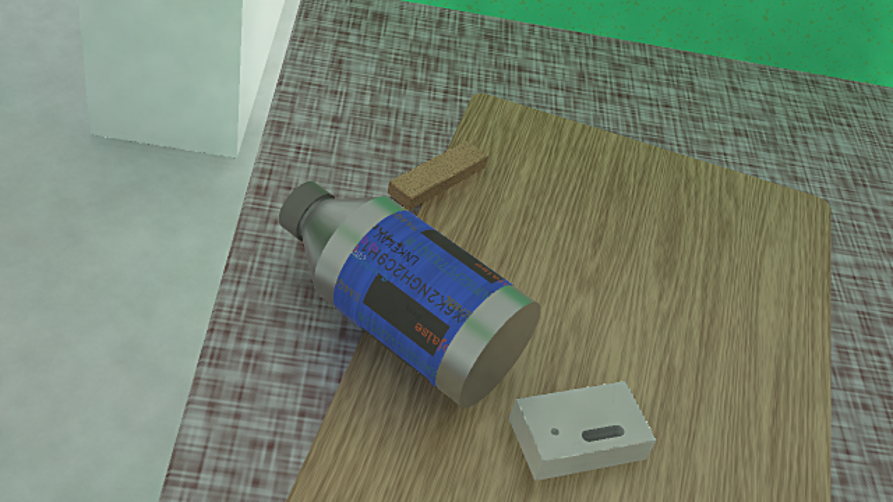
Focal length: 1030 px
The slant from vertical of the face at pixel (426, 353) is 10 degrees.
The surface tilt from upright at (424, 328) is 30 degrees.
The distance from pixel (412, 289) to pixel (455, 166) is 0.159 metres.
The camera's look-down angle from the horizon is 44 degrees.
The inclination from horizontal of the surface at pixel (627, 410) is 0 degrees.
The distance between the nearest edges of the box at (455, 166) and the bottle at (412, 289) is 0.047 metres.
